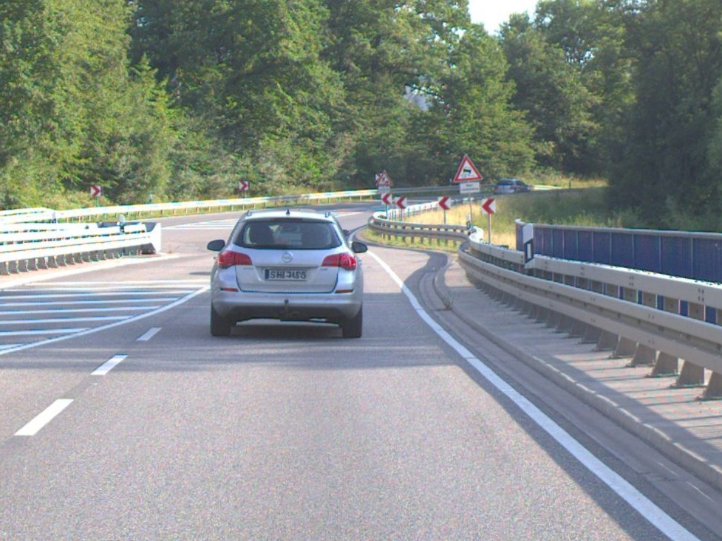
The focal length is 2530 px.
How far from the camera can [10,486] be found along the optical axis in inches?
534

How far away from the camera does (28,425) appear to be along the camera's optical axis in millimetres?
17313

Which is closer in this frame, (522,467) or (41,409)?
(522,467)

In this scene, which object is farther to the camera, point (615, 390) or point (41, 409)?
point (615, 390)

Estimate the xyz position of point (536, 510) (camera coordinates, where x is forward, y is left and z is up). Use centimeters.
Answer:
(1302, -90, -122)

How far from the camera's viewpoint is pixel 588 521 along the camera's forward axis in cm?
1238

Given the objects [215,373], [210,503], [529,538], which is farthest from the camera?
[215,373]

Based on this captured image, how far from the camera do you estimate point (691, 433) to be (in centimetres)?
1624

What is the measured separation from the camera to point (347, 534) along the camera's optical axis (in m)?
11.8

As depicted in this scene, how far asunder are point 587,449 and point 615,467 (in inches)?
42.0

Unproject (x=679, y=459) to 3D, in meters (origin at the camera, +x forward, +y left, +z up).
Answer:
(15.49, -1.94, -1.15)

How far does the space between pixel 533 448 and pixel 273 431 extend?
193cm

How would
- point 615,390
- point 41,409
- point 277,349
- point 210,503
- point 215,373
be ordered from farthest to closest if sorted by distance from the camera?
point 277,349 → point 215,373 → point 615,390 → point 41,409 → point 210,503

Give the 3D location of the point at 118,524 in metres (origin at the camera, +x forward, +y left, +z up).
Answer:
(12.07, 1.15, -1.20)

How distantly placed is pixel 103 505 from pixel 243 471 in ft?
6.31

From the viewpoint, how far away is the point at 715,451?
1519 cm

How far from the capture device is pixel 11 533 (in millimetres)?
11649

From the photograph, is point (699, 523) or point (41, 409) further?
point (41, 409)

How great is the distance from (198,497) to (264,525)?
1.27 meters

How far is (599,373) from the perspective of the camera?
2248cm

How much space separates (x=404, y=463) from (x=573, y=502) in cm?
227

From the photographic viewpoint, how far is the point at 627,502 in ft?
43.0

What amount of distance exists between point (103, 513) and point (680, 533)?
2.83m
